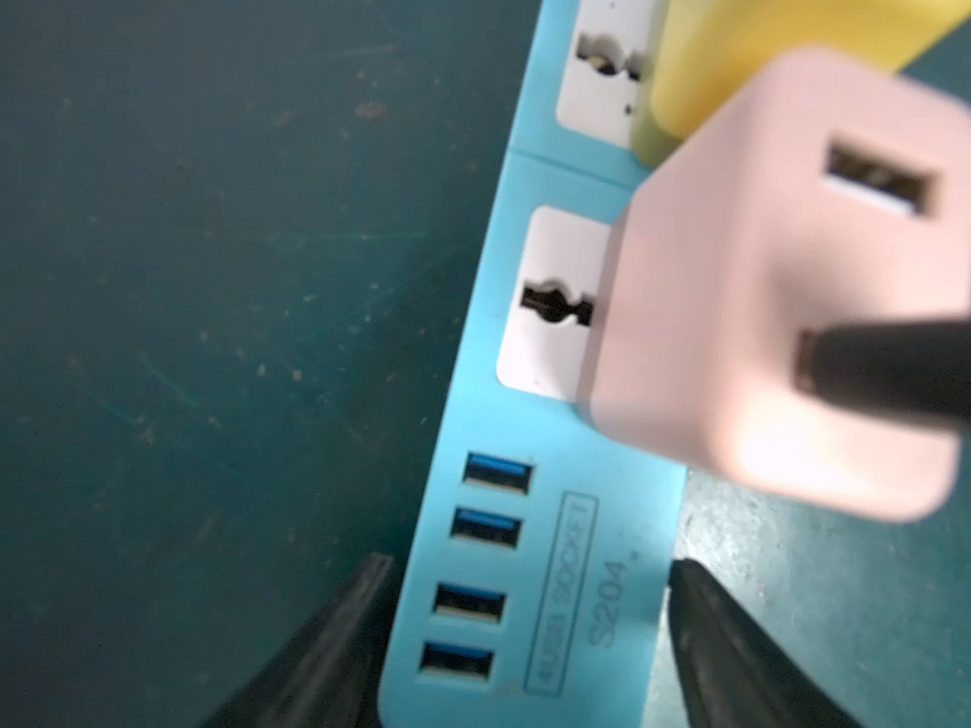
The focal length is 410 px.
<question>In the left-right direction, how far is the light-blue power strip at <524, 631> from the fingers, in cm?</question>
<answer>0.2 cm left</answer>
